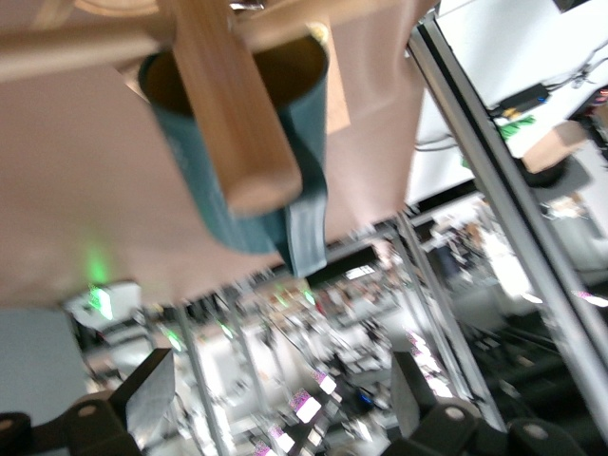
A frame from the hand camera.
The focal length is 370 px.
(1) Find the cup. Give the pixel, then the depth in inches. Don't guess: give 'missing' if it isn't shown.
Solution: (x=201, y=190), 6 inches
